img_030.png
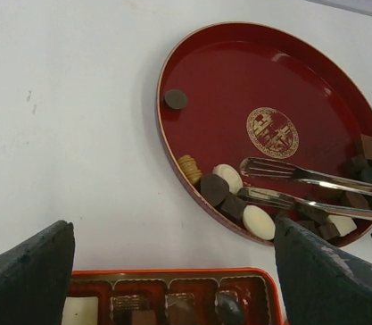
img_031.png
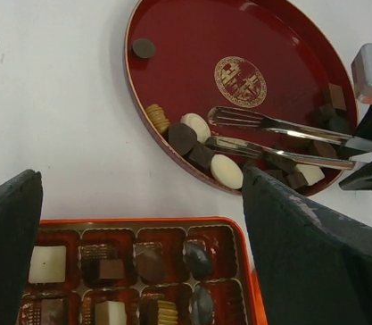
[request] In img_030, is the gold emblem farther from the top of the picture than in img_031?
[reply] Yes.
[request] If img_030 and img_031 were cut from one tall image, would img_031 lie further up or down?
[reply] Down.
